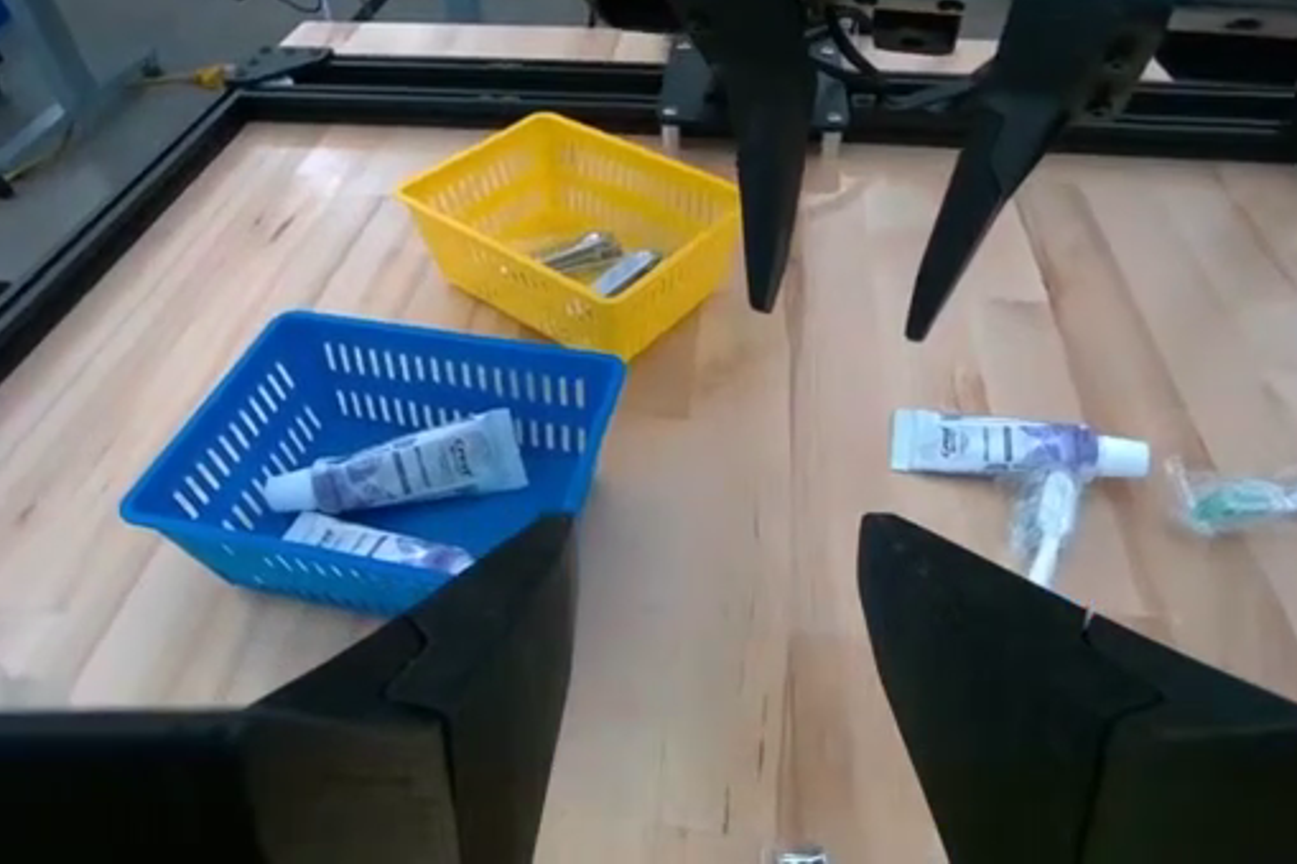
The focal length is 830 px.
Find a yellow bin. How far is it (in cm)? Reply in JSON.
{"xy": [554, 179], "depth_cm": 48.3}
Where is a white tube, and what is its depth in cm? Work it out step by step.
Pixel: (452, 460)
Opposite edges: (271, 508), (516, 447)
Apparent size = sqrt((516 - 271)**2 + (508 - 447)**2) = 252 px
Real size ~ 10.0 cm
Depth = focal length * real size / apparent size = 830 * 10.0 / 252 = 32.9 cm
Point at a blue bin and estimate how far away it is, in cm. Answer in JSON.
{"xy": [340, 383], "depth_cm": 36.3}
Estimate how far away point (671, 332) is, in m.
0.42
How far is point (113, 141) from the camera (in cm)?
236.6
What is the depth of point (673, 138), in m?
0.55
